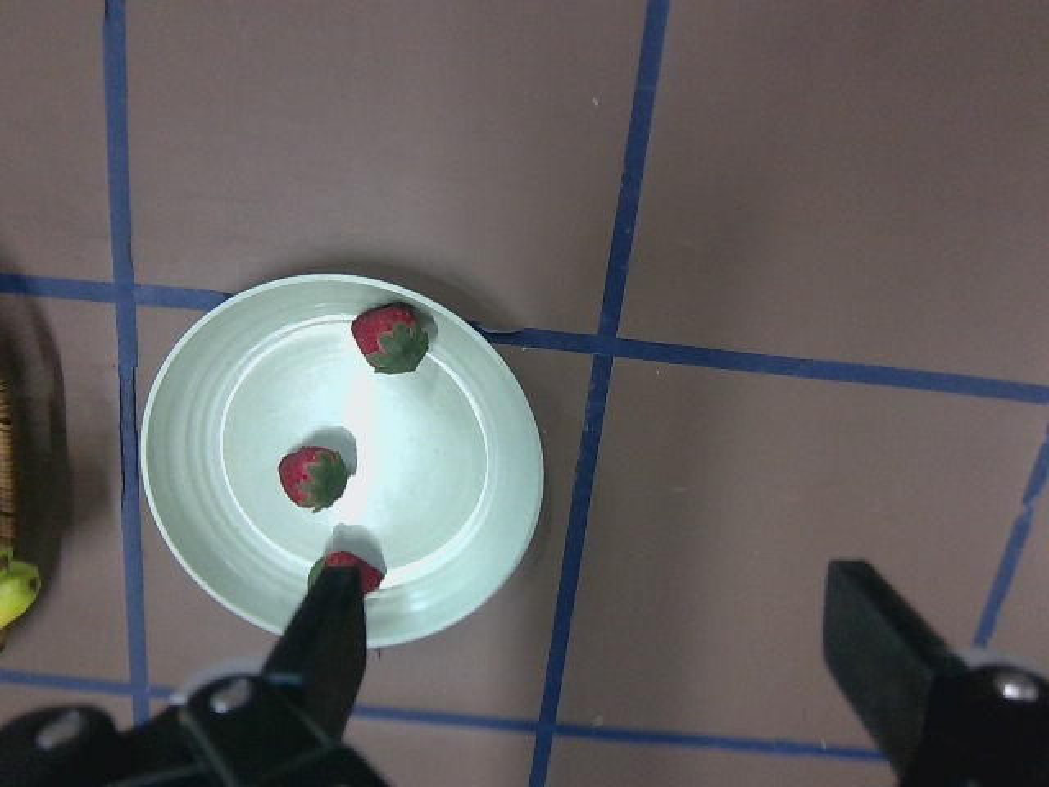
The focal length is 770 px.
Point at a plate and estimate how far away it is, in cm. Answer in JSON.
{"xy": [267, 377], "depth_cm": 37.9}
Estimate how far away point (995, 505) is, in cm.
40.9
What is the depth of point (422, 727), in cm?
45.2
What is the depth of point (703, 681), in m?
0.442
